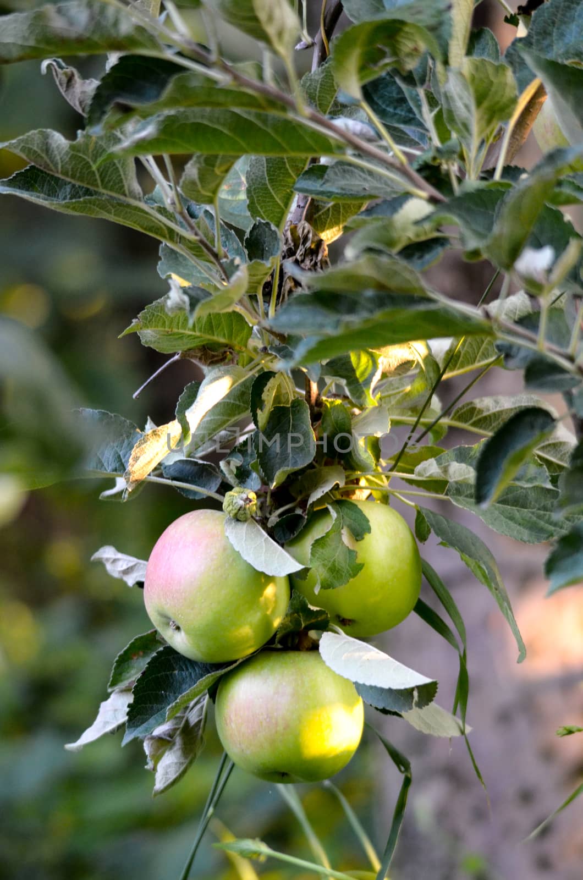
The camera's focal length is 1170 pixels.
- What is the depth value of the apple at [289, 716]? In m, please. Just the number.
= 0.560
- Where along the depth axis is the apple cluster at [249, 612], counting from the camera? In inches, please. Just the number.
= 21.9
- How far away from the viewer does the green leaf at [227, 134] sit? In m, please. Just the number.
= 0.458
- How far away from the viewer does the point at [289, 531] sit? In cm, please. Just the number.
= 57.6
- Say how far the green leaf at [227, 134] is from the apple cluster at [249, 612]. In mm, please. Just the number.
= 224
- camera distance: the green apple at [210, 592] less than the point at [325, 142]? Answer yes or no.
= no
